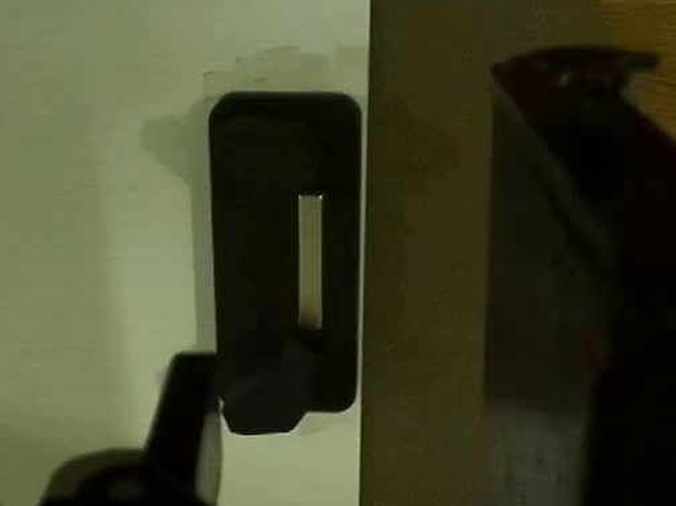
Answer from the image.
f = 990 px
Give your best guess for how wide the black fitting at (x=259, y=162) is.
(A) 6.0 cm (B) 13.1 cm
A
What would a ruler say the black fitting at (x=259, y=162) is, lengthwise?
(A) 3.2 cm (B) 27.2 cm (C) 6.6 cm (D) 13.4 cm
D
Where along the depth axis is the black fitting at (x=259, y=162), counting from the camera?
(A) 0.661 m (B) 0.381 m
B
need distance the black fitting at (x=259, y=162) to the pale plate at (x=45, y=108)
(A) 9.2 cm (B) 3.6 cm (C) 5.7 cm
A
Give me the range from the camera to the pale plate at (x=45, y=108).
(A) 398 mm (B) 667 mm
A
